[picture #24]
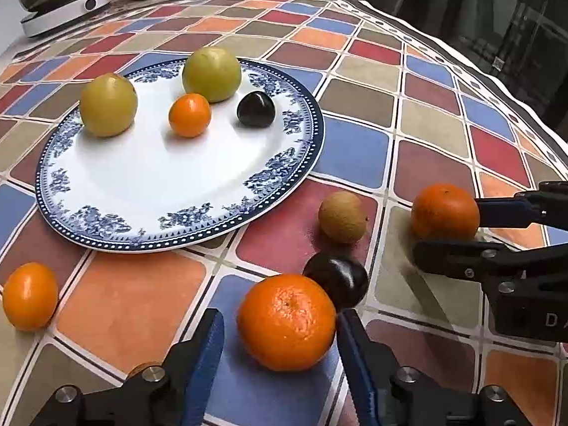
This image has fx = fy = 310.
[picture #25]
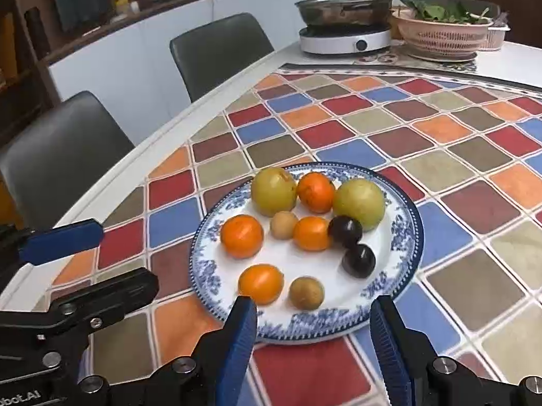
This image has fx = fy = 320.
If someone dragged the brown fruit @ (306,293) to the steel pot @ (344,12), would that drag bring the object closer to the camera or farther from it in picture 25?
Farther

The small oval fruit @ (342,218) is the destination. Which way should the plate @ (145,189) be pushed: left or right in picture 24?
Right

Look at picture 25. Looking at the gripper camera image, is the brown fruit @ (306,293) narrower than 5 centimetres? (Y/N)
Y

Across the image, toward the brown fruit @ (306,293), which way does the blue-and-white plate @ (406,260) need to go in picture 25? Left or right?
Left

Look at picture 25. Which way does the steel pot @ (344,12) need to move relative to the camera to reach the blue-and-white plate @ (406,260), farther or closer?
Closer

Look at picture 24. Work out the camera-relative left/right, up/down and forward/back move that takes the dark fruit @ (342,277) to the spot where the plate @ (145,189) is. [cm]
Left by 11.0 centimetres, up by 4.7 centimetres, forward by 4.6 centimetres

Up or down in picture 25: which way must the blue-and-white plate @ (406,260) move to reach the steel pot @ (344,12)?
Up

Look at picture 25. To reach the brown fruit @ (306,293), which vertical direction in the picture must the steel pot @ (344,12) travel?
Down

